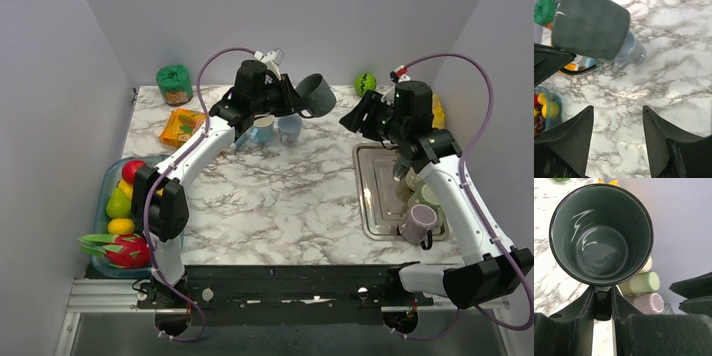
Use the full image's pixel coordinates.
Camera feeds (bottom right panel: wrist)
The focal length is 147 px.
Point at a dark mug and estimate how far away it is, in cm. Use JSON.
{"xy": [601, 234], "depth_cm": 16.3}
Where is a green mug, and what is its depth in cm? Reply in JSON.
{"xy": [602, 249], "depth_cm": 16.3}
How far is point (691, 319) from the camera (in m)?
0.03
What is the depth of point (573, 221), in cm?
14.1
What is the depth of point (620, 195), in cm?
13.2
